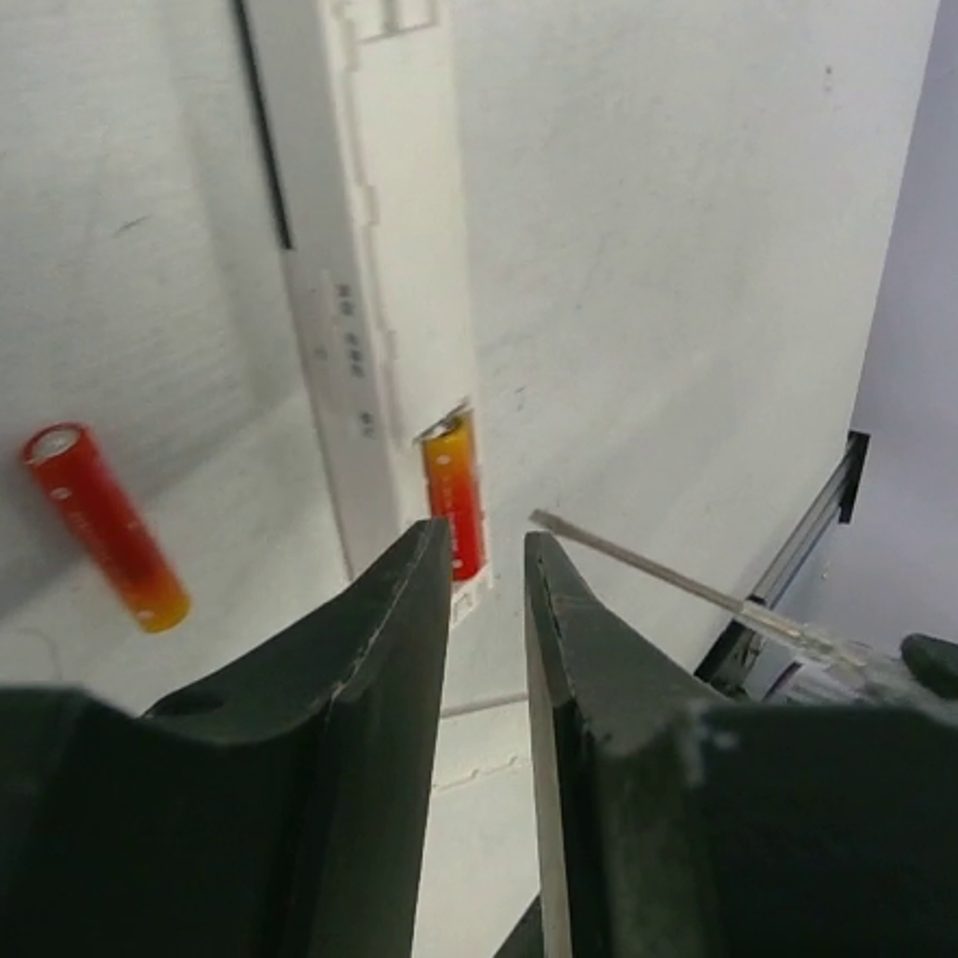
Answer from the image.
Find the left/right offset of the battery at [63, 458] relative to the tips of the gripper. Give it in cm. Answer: 6.3 centimetres left
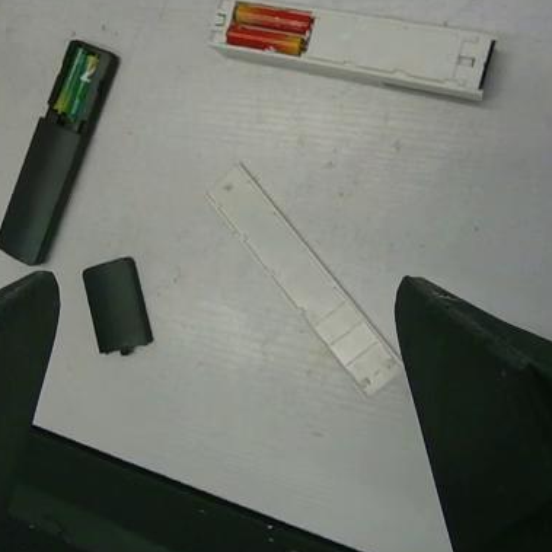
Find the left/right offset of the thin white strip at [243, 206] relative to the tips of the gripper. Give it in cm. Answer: 0.8 centimetres right
